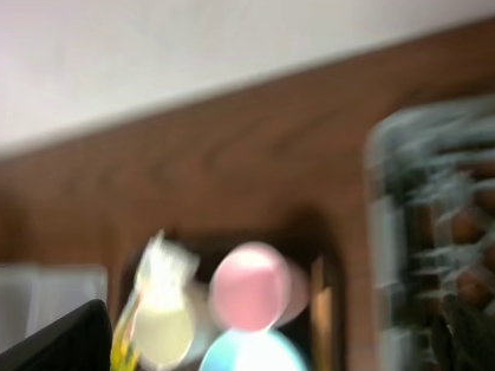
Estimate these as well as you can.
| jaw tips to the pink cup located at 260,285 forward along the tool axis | 21.3 cm. |
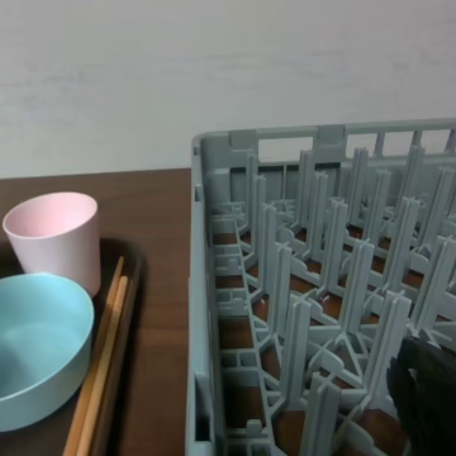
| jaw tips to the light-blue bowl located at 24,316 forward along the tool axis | 20.3 cm. |
